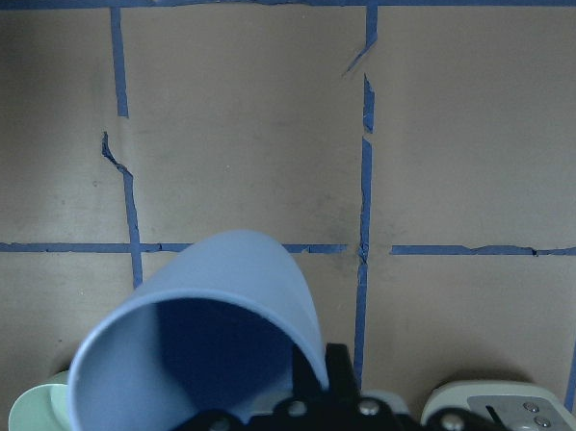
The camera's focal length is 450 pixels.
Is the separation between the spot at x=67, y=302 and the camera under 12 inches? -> no
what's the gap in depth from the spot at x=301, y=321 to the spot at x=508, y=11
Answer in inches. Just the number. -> 10.1
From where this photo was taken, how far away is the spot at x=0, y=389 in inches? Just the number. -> 20.2
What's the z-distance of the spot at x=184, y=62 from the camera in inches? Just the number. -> 16.4
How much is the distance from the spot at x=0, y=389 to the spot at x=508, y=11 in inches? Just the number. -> 26.2
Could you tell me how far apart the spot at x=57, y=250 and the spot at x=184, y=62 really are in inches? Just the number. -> 9.4
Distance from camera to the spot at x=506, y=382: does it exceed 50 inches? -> no
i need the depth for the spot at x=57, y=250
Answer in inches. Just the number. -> 18.4
